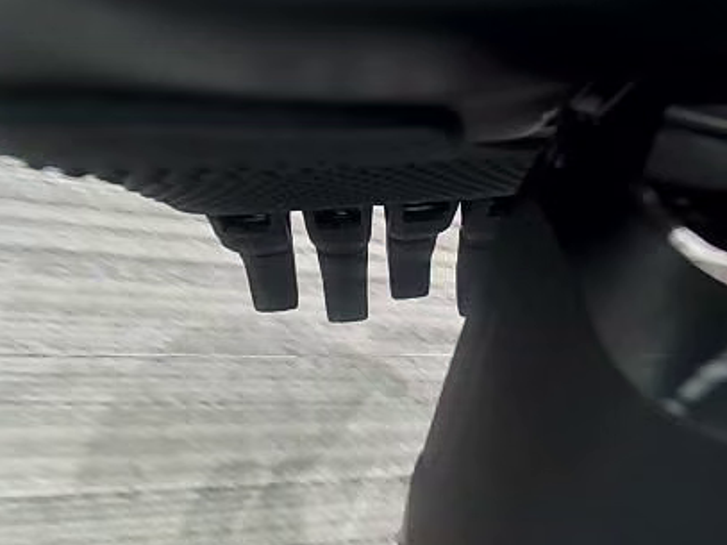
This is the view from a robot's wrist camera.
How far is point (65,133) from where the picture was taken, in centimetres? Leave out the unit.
6.3
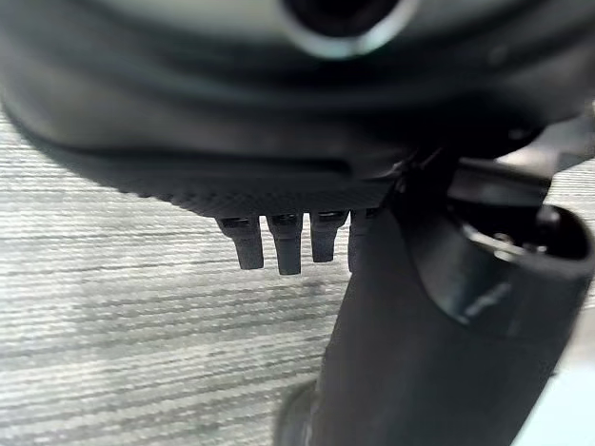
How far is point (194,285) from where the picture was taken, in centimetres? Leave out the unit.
18.6
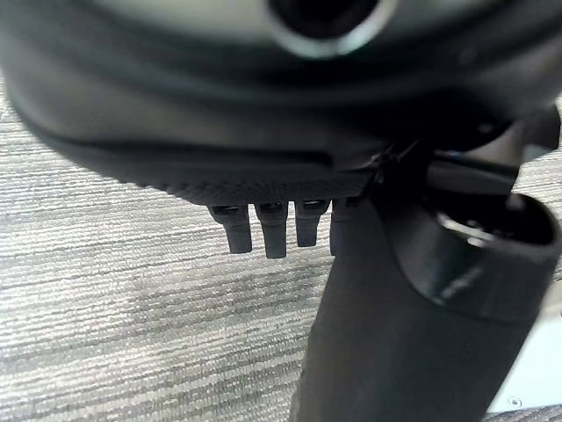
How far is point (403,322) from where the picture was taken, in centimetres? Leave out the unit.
6.0
